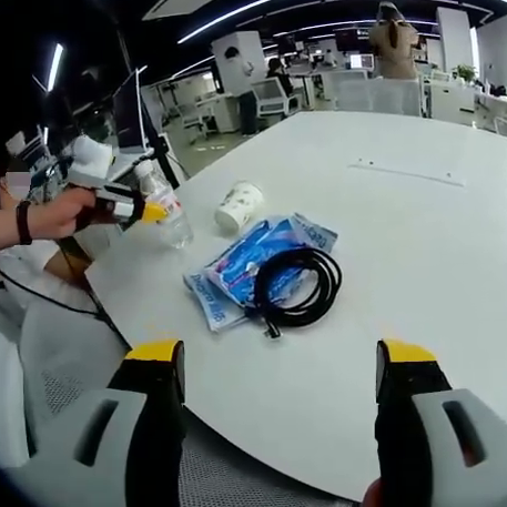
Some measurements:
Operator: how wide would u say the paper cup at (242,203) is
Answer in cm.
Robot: Close to 6.0 centimeters.
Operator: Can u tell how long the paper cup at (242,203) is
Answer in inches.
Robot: around 3.8 inches
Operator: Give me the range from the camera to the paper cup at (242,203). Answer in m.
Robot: I'd estimate 0.407 meters.
